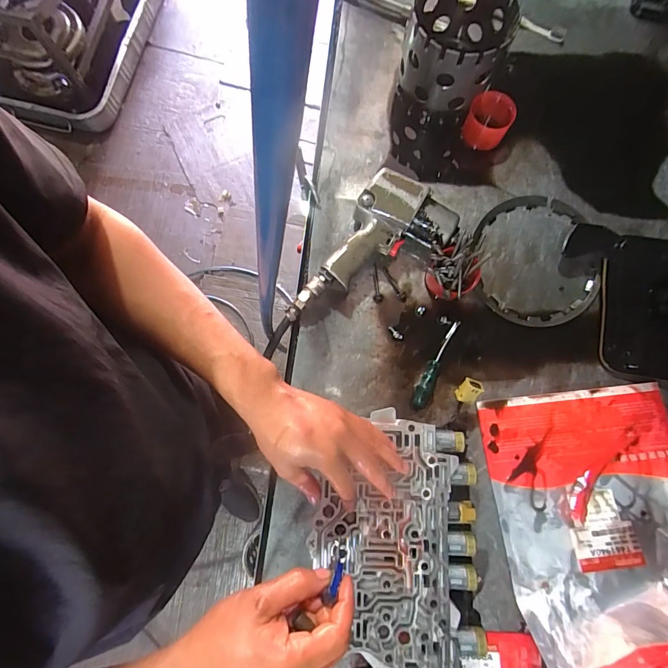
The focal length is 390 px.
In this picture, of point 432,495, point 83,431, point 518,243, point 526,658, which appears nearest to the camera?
point 83,431

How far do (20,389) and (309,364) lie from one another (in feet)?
1.167

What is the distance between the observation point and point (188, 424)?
14.37 inches

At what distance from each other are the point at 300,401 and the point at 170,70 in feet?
6.234

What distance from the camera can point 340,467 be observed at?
1.197 feet

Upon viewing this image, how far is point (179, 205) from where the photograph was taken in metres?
1.496

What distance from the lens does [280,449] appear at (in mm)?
363

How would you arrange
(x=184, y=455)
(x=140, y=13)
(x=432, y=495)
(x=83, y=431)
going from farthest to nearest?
(x=140, y=13) > (x=432, y=495) > (x=184, y=455) > (x=83, y=431)

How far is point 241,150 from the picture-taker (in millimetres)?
1584

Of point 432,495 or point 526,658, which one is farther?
point 526,658

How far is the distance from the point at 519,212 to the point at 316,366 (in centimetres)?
38.9

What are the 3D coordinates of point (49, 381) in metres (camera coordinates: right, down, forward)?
(-0.162, 0.027, 0.222)

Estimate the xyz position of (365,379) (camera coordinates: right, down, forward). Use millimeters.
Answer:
(44, 64, 548)

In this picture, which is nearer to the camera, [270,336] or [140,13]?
[270,336]

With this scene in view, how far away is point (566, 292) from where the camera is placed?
0.587m

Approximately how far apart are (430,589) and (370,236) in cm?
42.2

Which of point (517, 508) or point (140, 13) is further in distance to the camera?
point (140, 13)

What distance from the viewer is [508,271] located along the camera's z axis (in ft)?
1.938

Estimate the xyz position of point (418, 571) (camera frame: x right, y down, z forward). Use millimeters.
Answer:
(89, 249, 410)

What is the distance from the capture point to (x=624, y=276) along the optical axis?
0.569m

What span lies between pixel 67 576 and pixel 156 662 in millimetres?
103

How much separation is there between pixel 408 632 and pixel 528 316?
1.414ft

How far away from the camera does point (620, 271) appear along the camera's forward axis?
57.0cm
